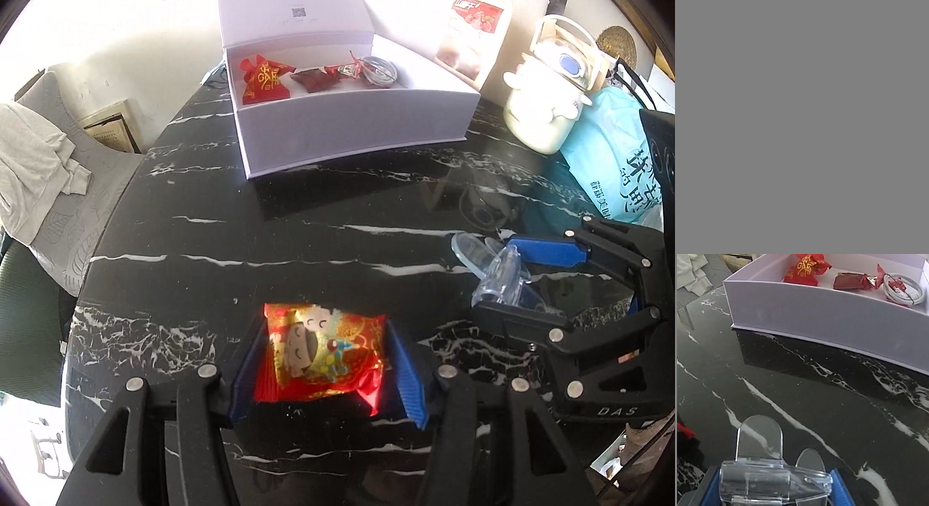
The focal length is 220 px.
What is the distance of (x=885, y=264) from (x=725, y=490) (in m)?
0.381

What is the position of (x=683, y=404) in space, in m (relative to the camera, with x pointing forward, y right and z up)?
(0.170, -0.101, -0.019)

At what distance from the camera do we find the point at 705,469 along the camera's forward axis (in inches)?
5.21

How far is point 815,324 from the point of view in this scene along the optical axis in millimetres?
204

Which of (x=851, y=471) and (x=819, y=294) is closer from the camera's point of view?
(x=851, y=471)

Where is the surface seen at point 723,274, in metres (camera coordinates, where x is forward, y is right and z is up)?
(0.863, -0.327, 0.474)

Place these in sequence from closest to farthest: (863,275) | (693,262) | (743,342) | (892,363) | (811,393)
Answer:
(811,393), (892,363), (743,342), (863,275), (693,262)

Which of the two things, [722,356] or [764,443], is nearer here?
[764,443]

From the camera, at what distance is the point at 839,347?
0.213 m

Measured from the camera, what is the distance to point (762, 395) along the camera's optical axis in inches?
6.94

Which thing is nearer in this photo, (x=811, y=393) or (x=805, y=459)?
(x=805, y=459)

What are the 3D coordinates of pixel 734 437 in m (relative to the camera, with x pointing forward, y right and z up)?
(0.150, -0.049, -0.040)

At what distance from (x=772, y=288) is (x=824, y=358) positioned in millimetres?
78

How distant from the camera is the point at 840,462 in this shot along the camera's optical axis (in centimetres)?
13.8

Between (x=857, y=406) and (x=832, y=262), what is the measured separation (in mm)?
293

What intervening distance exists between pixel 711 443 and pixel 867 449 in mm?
111

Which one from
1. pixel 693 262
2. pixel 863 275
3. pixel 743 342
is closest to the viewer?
pixel 743 342

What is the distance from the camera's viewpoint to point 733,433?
0.498 ft

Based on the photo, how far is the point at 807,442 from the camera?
0.487 feet

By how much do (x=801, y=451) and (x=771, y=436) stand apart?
0.034m

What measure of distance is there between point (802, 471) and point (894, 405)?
0.331 ft

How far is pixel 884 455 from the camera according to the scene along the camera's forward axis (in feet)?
0.462

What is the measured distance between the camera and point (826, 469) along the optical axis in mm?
135
